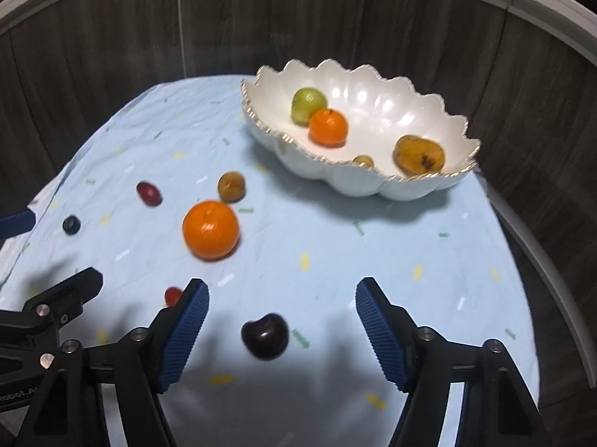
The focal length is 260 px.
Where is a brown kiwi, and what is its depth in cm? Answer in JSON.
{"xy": [230, 187], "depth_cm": 22.9}
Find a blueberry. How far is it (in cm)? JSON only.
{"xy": [71, 225], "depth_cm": 19.4}
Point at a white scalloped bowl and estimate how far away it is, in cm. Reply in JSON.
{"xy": [363, 179], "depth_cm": 18.7}
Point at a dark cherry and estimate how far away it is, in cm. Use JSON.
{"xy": [266, 335], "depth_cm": 14.1}
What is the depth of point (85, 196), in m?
0.23
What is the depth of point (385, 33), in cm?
47.0
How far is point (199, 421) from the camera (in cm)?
11.4
